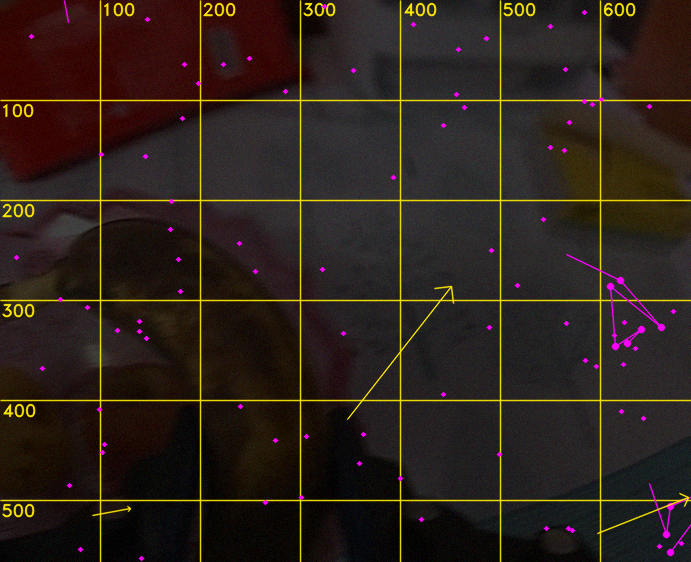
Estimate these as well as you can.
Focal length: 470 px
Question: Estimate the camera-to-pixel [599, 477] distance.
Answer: 241 mm

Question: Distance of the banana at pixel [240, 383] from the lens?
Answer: 100 mm

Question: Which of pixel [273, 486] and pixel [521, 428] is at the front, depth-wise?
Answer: pixel [273, 486]

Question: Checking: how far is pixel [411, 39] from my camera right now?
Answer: 324 mm

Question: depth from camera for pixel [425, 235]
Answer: 332 mm

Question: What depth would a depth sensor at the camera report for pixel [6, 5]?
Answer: 243 mm

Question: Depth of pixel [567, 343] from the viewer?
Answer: 291 mm

